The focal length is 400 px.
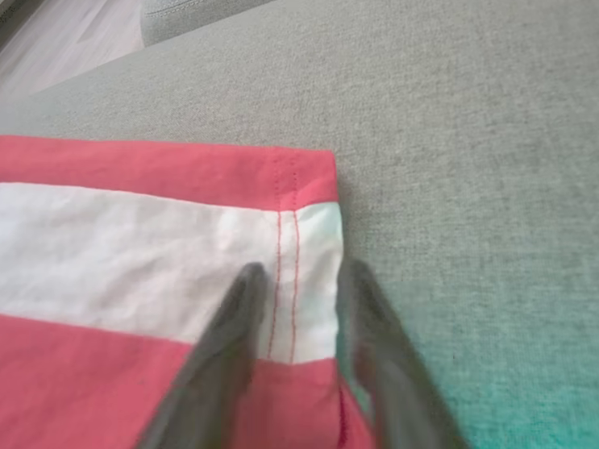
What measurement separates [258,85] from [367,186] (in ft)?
0.30

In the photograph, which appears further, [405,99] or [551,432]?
[405,99]

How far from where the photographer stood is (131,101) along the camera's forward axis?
0.794 feet

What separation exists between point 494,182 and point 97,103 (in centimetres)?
25.1

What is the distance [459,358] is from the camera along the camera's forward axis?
8.8 centimetres

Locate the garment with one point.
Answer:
[25,243]

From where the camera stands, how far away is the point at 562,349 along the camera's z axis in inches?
3.22

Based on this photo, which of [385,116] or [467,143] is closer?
[467,143]

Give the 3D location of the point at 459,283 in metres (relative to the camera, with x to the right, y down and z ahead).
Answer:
(0.039, 0.015, 0.098)

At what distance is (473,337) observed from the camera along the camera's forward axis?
90 millimetres

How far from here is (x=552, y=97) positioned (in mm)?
118

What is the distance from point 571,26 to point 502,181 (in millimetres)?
70

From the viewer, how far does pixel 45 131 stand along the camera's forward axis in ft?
0.89

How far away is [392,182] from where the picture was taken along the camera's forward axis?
0.403 ft

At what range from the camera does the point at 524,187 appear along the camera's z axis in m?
0.10

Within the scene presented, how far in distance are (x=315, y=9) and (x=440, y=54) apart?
0.10 m

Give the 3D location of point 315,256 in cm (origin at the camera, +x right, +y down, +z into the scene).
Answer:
(0.4, 0.9, 11.0)

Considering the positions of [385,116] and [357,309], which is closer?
[357,309]
